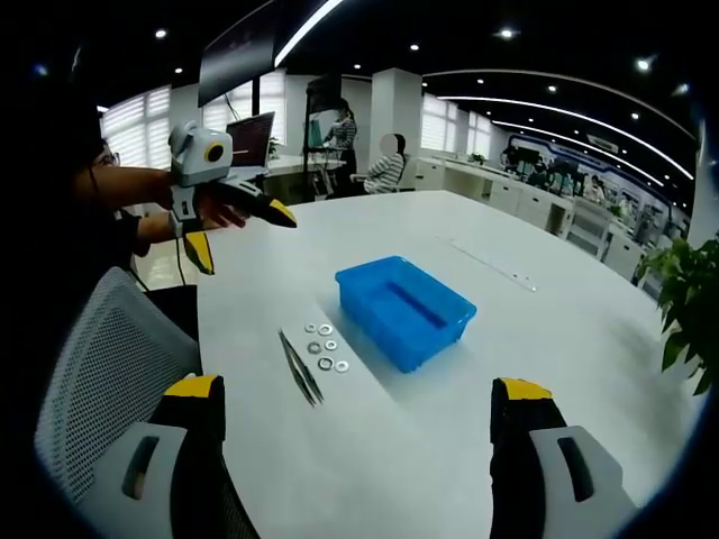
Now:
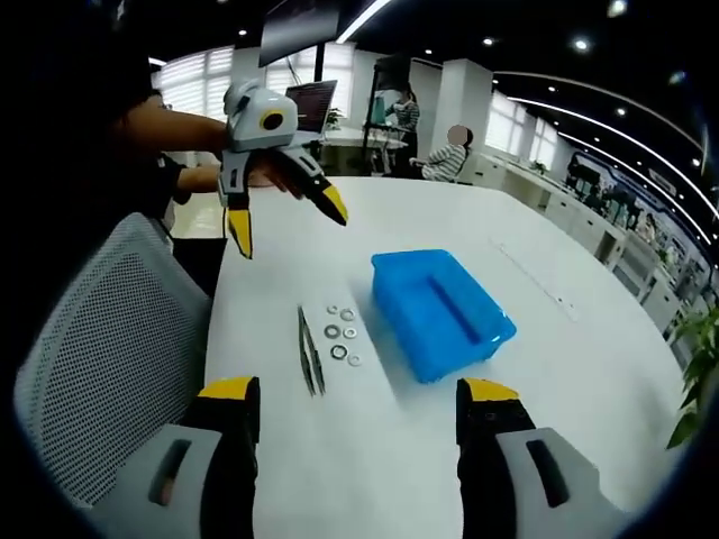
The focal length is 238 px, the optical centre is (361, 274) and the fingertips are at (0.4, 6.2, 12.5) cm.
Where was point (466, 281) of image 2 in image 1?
[422, 278]
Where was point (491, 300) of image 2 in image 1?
[448, 289]
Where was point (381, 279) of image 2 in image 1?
[346, 292]
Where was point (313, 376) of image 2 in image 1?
[309, 388]
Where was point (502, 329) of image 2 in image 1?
[464, 311]
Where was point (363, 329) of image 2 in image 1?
[341, 339]
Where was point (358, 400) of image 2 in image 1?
[353, 400]
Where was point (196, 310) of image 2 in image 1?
[186, 355]
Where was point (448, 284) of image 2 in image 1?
[407, 284]
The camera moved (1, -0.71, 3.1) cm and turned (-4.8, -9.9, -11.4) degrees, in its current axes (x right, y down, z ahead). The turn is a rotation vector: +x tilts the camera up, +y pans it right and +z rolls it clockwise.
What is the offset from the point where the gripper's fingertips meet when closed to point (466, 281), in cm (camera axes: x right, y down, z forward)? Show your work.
In image 1: (422, 278)
Lens distortion: small
Without the rotation = (422, 278) rotated by (4.8, 9.9, 11.4) degrees = (468, 275)
Disparity in y = 275 - 281 = -6 px, too small to triangulate
Depth by eye ≈ 29.5 cm
Right of the camera ≈ 14.1 cm
Down from the camera ≈ 0.9 cm
Offset = (right, down, depth) - fingertips = (14.1, 0.9, 29.5) - (0.4, 6.2, 12.5) = (13.7, -5.3, 17.0) cm
If I closed now, would that point be between the fingertips? no
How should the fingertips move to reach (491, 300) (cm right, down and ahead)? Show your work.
In image 1: (448, 289)
Lens distortion: too large to triangulate
Depth by eye ≈ 25.6 cm
Right of the camera ≈ 15.8 cm
Down from the camera ≈ 3.1 cm
Offset = (right, down, depth) - fingertips = (15.8, 3.1, 25.6) - (0.4, 6.2, 12.5) = (15.4, -3.1, 13.1) cm
If I closed now, would that point be between the fingertips? no
